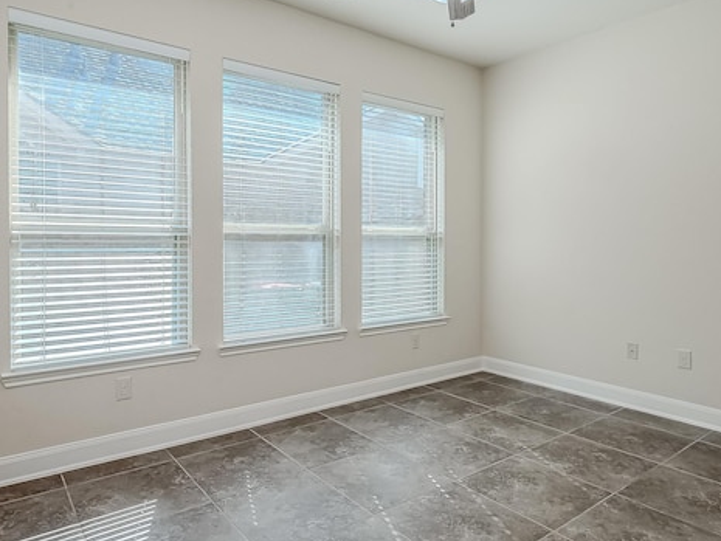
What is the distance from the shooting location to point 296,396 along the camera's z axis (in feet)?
11.9

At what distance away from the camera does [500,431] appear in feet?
10.8

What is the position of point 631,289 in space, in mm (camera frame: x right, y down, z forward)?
(2008, 136, 3735)

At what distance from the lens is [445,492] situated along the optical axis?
98.9 inches

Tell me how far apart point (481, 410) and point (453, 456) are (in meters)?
0.87

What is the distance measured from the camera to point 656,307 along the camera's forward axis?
3600 millimetres

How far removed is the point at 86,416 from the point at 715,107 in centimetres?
424

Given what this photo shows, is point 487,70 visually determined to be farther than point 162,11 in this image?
Yes

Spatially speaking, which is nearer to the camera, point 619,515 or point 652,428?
point 619,515

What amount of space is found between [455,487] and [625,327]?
205cm

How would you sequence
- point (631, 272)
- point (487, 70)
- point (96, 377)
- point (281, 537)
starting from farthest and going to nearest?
point (487, 70)
point (631, 272)
point (96, 377)
point (281, 537)

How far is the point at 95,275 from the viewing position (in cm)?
286

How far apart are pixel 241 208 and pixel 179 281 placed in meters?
0.62

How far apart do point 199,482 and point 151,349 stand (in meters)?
0.86

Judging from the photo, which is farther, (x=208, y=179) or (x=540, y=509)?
(x=208, y=179)

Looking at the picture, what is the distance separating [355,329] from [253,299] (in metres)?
0.87

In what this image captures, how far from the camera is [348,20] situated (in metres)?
3.70

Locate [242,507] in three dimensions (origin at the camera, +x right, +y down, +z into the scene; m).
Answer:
(-0.54, 1.09, 2.38)

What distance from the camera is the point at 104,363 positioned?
2856 millimetres

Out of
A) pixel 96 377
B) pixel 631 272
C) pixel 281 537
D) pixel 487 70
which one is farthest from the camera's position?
pixel 487 70

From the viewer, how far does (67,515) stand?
7.65 ft

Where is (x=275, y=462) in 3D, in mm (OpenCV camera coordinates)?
(-468, 1057, 2846)

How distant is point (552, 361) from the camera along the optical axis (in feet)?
14.0
